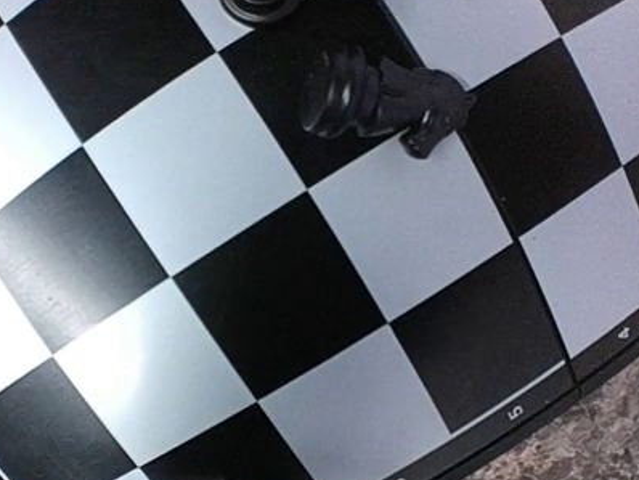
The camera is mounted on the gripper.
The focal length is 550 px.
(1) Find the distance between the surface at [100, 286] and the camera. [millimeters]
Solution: 103 mm
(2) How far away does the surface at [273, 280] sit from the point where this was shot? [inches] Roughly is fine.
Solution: 4 in
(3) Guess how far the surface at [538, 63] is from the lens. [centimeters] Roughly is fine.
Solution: 11 cm
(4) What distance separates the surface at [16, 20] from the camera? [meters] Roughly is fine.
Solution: 0.09 m
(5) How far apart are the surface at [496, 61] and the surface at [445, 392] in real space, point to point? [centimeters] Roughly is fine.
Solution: 7 cm
